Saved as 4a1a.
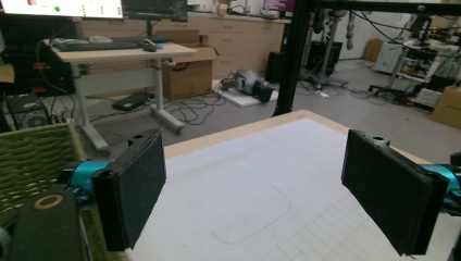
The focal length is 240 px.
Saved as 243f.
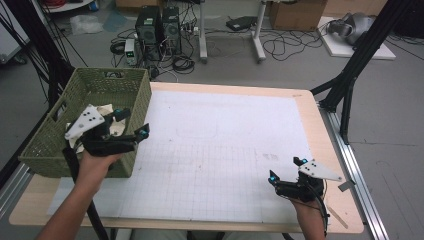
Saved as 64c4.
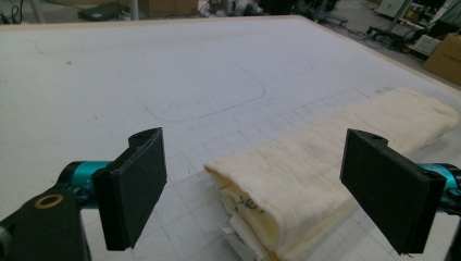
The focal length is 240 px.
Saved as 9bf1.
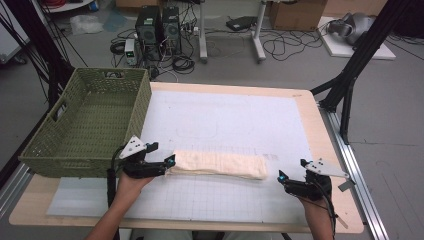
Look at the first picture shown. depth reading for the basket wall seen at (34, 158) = 0.3 metres
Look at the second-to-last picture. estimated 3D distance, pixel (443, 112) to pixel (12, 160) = 0.4 metres
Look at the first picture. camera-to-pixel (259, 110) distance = 2.5 metres
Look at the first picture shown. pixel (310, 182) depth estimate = 0.5 metres
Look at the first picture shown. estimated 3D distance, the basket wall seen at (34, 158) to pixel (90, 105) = 2.2 metres
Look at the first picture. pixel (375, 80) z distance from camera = 4.1 metres
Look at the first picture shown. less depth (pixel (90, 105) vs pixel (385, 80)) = pixel (90, 105)
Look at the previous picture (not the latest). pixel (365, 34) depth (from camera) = 3.1 metres
